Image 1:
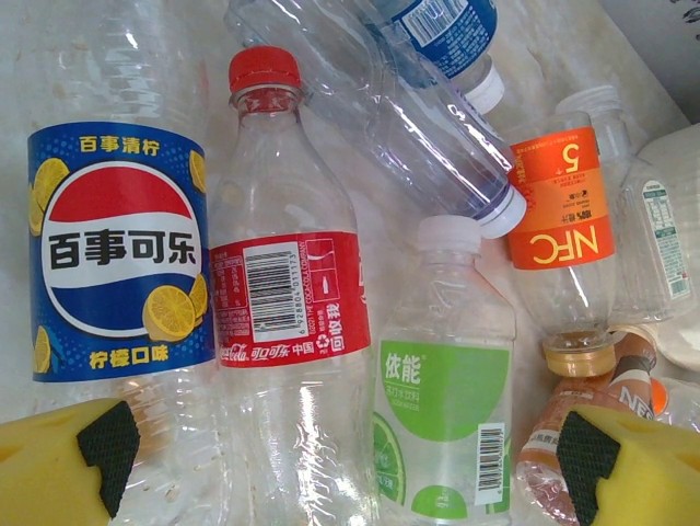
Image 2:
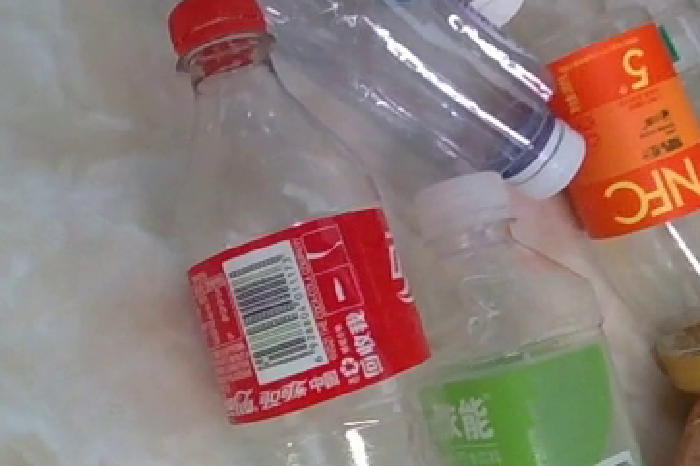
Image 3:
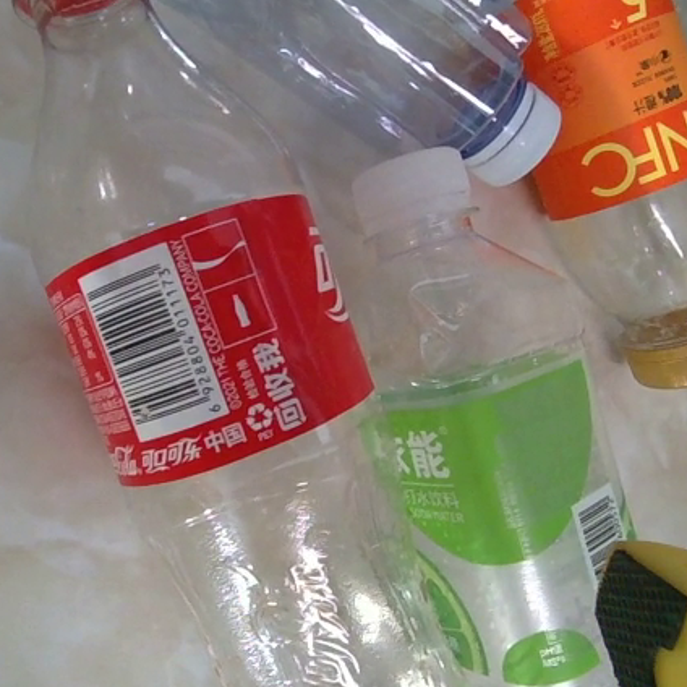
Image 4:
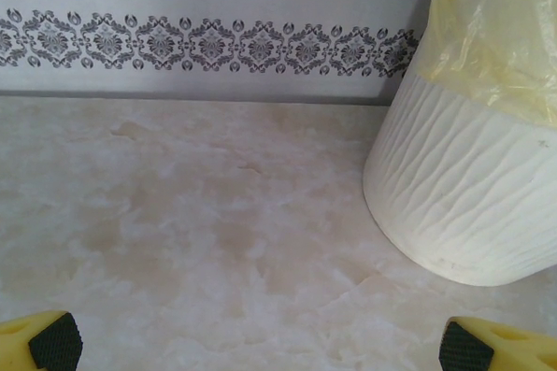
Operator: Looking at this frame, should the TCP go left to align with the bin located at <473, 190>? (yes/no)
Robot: No.
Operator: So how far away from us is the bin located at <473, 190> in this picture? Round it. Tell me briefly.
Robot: Roughly 0.28 metres from the viewpoint.
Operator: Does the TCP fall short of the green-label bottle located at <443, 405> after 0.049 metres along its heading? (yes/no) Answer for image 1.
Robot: Yes.
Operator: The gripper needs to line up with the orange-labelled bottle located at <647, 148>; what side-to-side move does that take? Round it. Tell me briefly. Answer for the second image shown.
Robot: Maybe 0.12 metres to the right.
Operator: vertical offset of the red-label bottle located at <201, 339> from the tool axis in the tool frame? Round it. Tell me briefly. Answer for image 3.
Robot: Roughly 0.02 metres up.
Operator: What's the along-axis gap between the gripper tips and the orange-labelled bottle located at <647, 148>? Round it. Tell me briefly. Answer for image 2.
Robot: Something like 0.20 metres.
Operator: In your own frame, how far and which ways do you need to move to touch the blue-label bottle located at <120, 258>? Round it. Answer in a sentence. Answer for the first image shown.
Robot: I'd say 0.07 metres to the left, 0.02 metres up and 0.05 metres forward.
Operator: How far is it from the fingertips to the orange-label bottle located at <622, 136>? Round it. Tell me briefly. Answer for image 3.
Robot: Close to 0.18 metres.
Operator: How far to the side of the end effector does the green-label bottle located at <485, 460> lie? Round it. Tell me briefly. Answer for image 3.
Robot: Should be 0.05 metres to the right.
